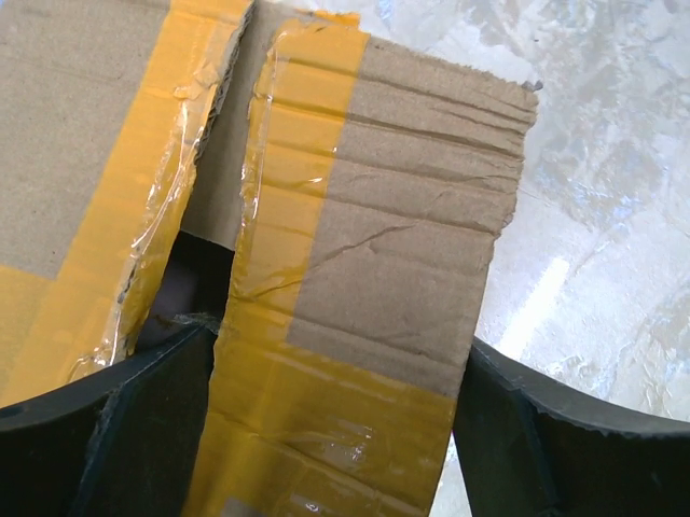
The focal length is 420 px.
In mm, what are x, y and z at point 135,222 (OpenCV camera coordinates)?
(-61, -11, 117)

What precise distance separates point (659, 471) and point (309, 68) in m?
0.112

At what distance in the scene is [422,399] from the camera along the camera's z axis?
0.354 ft

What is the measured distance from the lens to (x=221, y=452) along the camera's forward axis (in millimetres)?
110

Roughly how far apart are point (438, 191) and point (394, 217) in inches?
0.53

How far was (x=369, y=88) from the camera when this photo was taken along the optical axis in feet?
0.371

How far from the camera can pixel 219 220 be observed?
0.126 metres

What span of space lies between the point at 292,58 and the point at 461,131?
0.050 m

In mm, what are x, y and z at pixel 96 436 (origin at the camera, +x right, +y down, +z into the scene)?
(-46, 32, 75)

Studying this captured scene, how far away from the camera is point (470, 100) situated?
0.364 ft

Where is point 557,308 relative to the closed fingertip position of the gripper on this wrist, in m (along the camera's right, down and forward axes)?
(0.149, 0.007, 0.137)

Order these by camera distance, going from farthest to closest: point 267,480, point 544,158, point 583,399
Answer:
1. point 544,158
2. point 267,480
3. point 583,399

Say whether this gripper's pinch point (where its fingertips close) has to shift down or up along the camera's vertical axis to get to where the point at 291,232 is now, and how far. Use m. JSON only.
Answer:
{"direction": "up", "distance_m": 0.032}

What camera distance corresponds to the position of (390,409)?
0.108 m

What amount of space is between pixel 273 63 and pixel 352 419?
9.8cm

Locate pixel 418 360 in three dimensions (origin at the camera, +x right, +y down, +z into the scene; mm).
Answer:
(17, 25, 109)

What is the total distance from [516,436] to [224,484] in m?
0.075

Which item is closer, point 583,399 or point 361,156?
point 583,399

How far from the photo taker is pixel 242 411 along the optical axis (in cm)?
11.1

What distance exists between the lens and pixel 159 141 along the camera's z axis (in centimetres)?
11.9

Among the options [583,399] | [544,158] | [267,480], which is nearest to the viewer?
[583,399]

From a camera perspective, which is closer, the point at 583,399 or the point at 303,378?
the point at 583,399

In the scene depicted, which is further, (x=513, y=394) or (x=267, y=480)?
(x=267, y=480)

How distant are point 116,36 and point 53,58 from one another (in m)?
0.020

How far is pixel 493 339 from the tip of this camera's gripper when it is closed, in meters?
0.172

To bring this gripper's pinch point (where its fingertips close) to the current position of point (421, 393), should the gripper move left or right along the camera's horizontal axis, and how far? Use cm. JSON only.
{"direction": "right", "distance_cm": 2.6}

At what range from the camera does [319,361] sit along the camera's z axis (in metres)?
0.110
